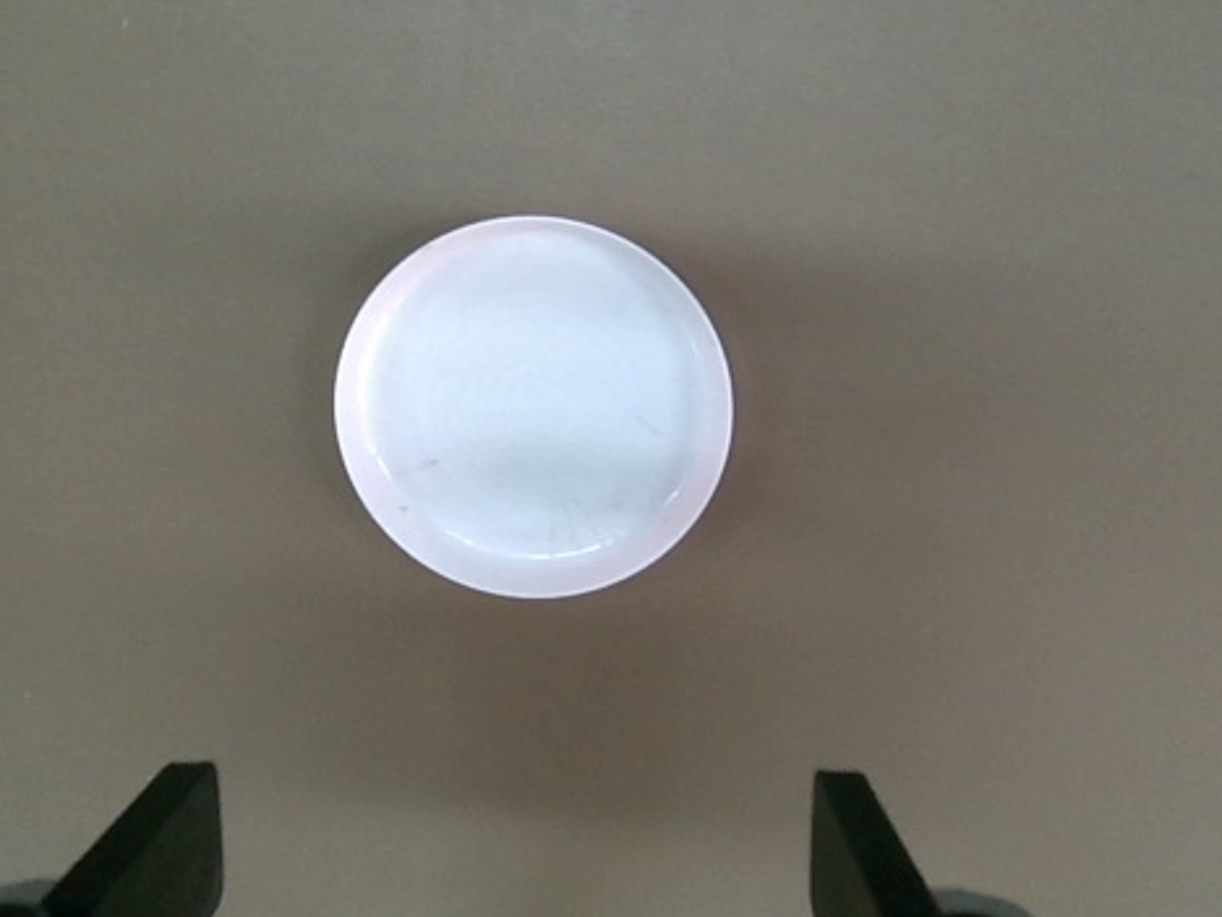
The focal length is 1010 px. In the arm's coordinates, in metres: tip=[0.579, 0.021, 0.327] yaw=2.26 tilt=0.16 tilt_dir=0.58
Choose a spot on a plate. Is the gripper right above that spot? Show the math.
Plate: at (536, 408)
Spot straight below the gripper: (572, 366)
Gap right in the image ≈ -0.018 m
Gap up in the image ≈ -0.020 m
Image right, in the arm's axes = (cos(yaw), sin(yaw)) = (cos(2.26), sin(2.26)) = (-0.636, 0.772)
Image up, in the arm's axes = (-sin(yaw), cos(yaw)) = (-0.772, -0.636)
Move = gap right · image right + gap up · image up = -0.018 · (-0.636, 0.772) + (-0.020) · (-0.772, -0.636) = (0.027, -0.001) m
Goal = tip + move = (0.579, 0.021) + (0.027, -0.001) = (0.606, 0.020) m
Distance to move = √(0.027² + (-0.001)²) = 0.027 m
Lined up (within 0.02 m)? 0.027 ≥ 0.02, so no
